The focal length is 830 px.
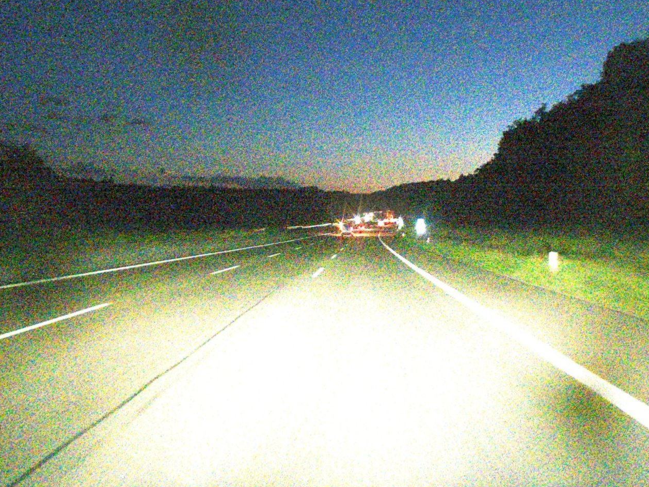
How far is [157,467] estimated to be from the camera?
5.58 metres

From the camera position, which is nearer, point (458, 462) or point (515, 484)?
point (515, 484)

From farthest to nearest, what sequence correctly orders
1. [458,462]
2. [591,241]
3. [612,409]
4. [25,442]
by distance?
[591,241], [612,409], [25,442], [458,462]

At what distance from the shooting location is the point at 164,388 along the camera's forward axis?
8.33 m

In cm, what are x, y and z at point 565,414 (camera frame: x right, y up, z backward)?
(213, -144, -727)

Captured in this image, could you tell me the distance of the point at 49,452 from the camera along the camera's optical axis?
5904 mm

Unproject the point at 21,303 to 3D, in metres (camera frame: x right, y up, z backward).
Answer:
(-6.17, -1.17, -17.42)

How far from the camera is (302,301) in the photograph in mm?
18552

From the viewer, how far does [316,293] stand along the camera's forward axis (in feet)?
69.5

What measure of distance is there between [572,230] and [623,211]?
6.52 metres

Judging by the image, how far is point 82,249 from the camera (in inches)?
1182

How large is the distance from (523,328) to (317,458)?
345 inches

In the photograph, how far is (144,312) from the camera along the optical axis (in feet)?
51.8

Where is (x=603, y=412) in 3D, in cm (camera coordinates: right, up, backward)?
(250, -145, -738)

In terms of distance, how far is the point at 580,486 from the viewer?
17.0 feet

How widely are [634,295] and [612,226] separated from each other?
14704mm

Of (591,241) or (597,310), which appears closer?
(597,310)

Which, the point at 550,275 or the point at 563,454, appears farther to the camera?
the point at 550,275

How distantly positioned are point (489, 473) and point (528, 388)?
3.23 m

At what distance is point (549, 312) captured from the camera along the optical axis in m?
16.8

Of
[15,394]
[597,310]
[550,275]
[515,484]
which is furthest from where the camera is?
[550,275]

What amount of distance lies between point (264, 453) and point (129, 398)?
2.40m

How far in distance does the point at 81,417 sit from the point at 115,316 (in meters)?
8.39
